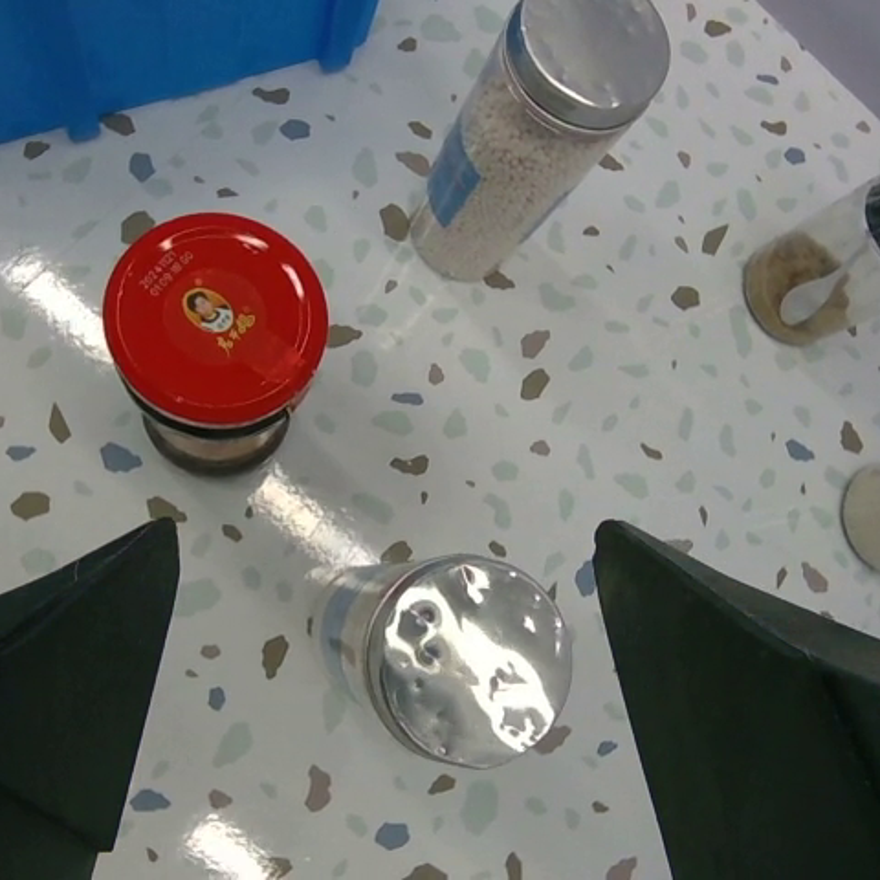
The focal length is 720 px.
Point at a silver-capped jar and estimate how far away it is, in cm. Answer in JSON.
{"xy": [574, 68], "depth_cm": 24.1}
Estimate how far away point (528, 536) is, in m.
0.367
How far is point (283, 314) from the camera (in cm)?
21.8
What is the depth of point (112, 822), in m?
0.117
